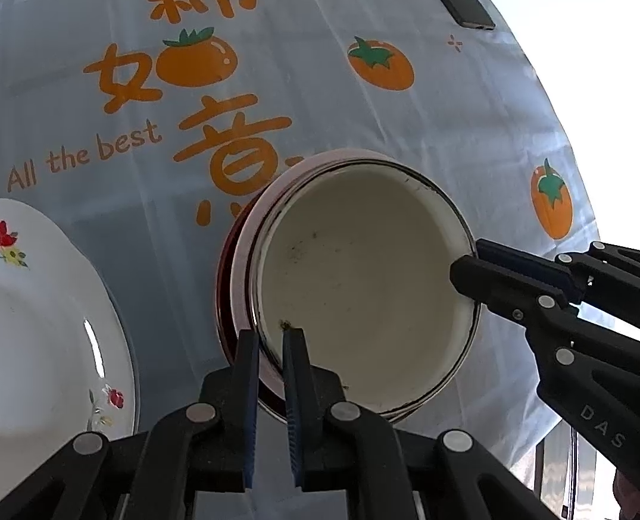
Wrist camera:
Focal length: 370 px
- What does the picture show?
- Black robotic grippers reach toward a stack of bowls on a pale tablecloth printed with orange fruit and writing, with a floral plate to the left.
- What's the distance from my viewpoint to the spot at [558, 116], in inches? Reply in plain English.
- Seen from the camera, the spot at [558, 116] lies at a depth of 14.7 inches.
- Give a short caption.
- Grippers at a stack of bowls
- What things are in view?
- Stacked bowls, floral plate, printed tablecloth, black grippers, dark object
